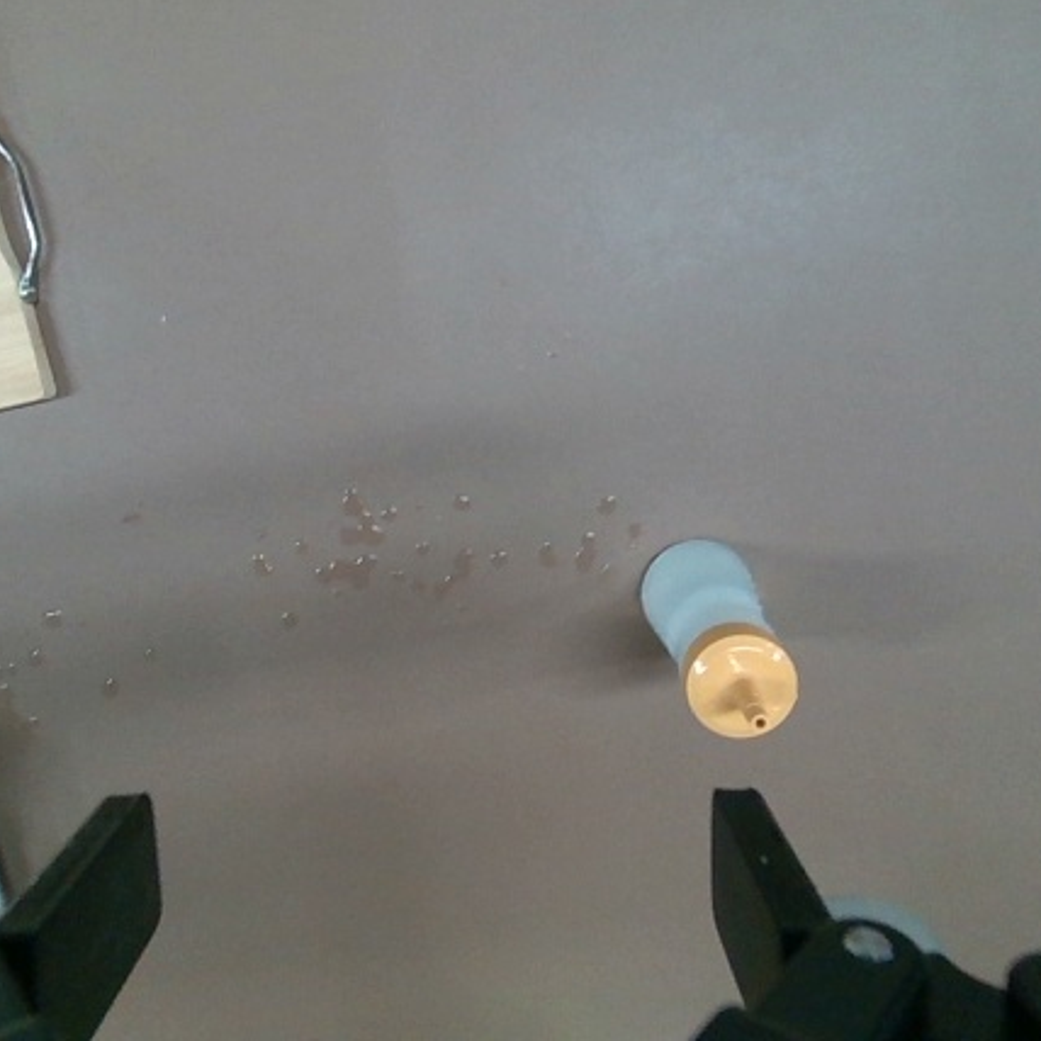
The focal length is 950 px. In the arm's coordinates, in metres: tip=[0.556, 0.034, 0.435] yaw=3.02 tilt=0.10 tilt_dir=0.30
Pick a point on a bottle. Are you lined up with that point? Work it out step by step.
Bottle: at (696, 592)
Spot straight below the gripper: (538, 446)
Gap right in the image ≈ 0.091 m
Gap up in the image ≈ -0.071 m
Image right, in the arm's axes = (cos(yaw), sin(yaw)) = (cos(3.02), sin(3.02)) = (-0.993, 0.121)
Image up, in the arm's axes = (-sin(yaw), cos(yaw)) = (-0.121, -0.993)
Move = gap right · image right + gap up · image up = 0.091 · (-0.993, 0.121) + (-0.071) · (-0.121, -0.993) = (-0.082, 0.082) m
Goal = tip + move = (0.556, 0.034) + (-0.082, 0.082) = (0.474, 0.116) m
Length of the move = √((-0.082)² + 0.082²) = 0.116 m
Lined up (within 0.02 m)? 0.116 ≥ 0.02, so no
